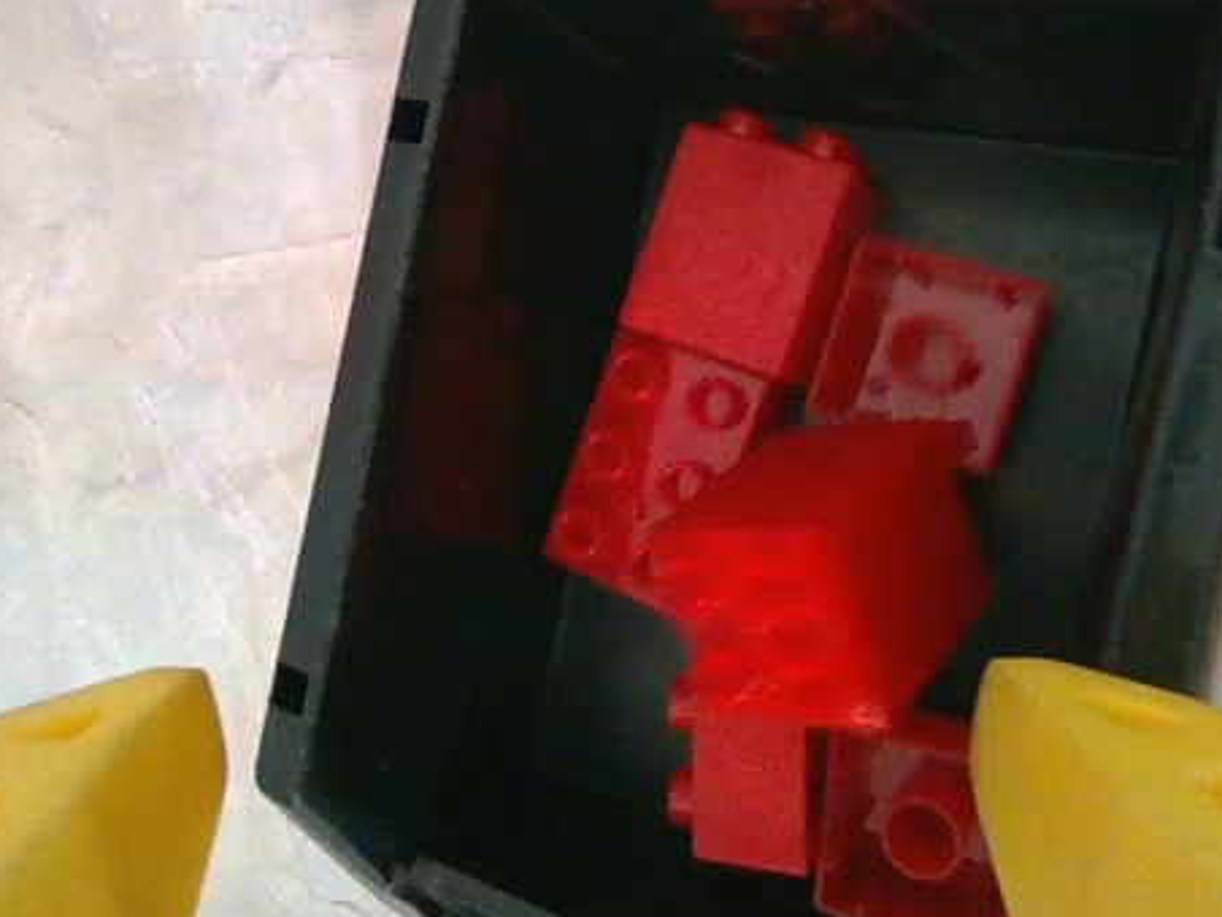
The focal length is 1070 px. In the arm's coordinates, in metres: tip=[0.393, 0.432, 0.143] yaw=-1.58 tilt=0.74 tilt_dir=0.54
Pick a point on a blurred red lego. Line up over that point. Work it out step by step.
Blurred red lego: pixel (836, 574)
Spot straight below the gripper: (786, 632)
Offset right in the picture ≈ 0.008 m
Offset up in the picture ≈ 0.008 m
Picture right, in the arm's axes = (cos(yaw), sin(yaw)) = (cos(-1.58), sin(-1.58)) = (-0.009, -1.000)
Picture up, in the arm's axes = (-sin(yaw), cos(yaw)) = (1.000, -0.009)
Move = offset right × picture right + offset up × picture up = 0.008 × (-0.009, -1.000) + 0.008 × (1.000, -0.009) = (0.008, -0.008) m
Goal = tip + move = (0.393, 0.432) + (0.008, -0.008) = (0.401, 0.424) m
Length of the move = √(0.008² + (-0.008)²) = 0.011 m
Lined up before moving (within 0.02 m)? 0.011 < 0.02, so yes
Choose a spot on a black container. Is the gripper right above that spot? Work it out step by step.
Black container: pixel (363, 426)
Spot straight below the gripper: (786, 632)
Offset right in the picture ≈ -0.060 m
Offset up in the picture ≈ 0.029 m
Picture right, in the arm's axes = (cos(yaw), sin(yaw)) = (cos(-1.58), sin(-1.58)) = (-0.009, -1.000)
Picture up, in the arm's axes = (-sin(yaw), cos(yaw)) = (1.000, -0.009)
Move = offset right × picture right + offset up × picture up = -0.060 × (-0.009, -1.000) + 0.029 × (1.000, -0.009) = (0.030, 0.060) m
Goal = tip + move = (0.393, 0.432) + (0.030, 0.060) = (0.423, 0.492) m
Length of the move = √(0.030² + 0.060²) = 0.067 m
Lined up (within 0.02 m)? 0.067 ≥ 0.02, so no
